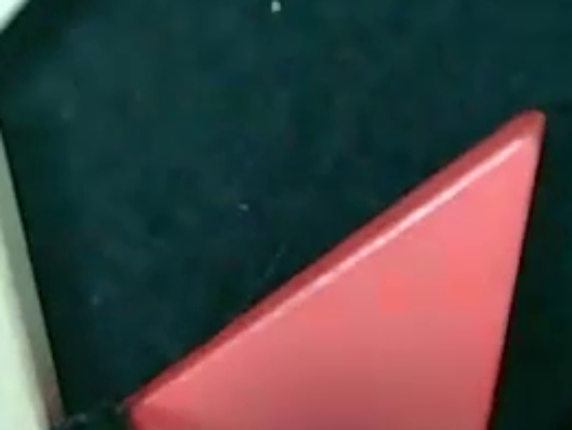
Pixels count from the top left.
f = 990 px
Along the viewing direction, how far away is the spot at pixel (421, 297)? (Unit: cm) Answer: ~10.4 centimeters
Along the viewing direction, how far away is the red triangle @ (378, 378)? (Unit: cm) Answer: ~10.9 centimeters
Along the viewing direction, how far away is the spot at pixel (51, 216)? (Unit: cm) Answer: ~10.7 centimeters
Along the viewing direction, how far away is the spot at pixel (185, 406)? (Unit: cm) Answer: ~11.4 centimeters
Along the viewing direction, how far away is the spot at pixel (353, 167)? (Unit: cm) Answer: ~10.4 centimeters
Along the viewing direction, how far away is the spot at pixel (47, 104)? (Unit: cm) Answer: ~10.1 centimeters
